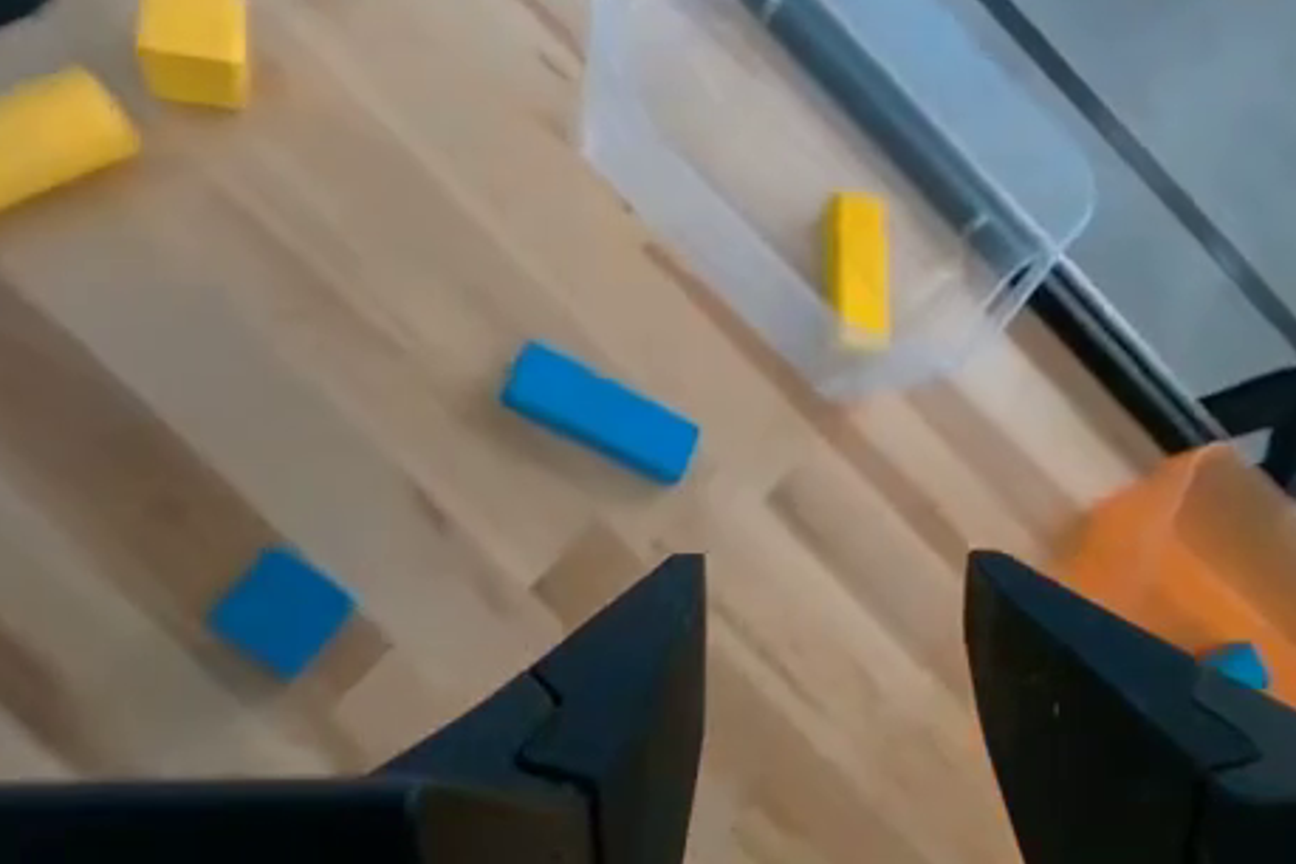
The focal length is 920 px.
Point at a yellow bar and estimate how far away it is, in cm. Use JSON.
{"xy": [24, 142], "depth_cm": 29.1}
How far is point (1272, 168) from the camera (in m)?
2.115
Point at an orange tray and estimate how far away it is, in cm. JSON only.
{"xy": [1204, 557], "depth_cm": 46.8}
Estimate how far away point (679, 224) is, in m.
0.390
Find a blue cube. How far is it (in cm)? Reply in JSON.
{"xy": [280, 611], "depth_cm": 28.0}
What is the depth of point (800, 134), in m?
0.445
